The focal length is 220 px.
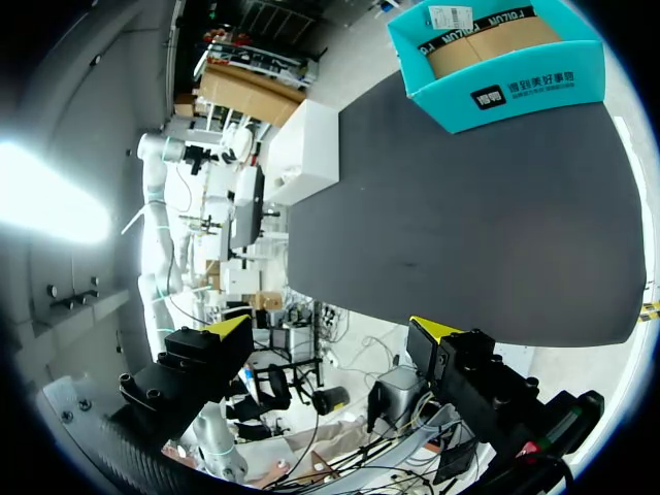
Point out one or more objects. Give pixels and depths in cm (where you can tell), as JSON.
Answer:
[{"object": "open teal box", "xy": [516, 93]}, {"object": "white label", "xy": [459, 15]}, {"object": "dark mat", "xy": [464, 197], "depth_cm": 35.8}, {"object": "white shoebox", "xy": [304, 150], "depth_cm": 63.0}]

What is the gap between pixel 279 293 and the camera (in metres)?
3.173

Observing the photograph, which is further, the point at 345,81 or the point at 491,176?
the point at 345,81

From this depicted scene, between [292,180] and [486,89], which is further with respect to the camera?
[292,180]

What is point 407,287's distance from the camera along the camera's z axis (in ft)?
1.519

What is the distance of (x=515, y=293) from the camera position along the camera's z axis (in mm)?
265

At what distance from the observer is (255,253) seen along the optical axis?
4137 mm

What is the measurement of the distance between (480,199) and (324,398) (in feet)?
6.148

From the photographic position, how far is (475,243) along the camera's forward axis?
1.107ft

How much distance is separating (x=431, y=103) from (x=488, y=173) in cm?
16.4

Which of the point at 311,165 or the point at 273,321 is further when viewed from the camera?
the point at 273,321

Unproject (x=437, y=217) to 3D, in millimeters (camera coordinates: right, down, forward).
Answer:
(218, -54, 410)

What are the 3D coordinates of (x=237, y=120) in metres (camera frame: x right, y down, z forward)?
(-2.225, -2.921, 4.240)

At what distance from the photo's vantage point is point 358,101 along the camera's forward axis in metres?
0.639

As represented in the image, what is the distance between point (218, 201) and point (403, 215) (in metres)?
3.854

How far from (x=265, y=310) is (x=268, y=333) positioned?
51.1 centimetres

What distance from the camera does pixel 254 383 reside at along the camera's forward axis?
1.593m

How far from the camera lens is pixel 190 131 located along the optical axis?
3.943 m
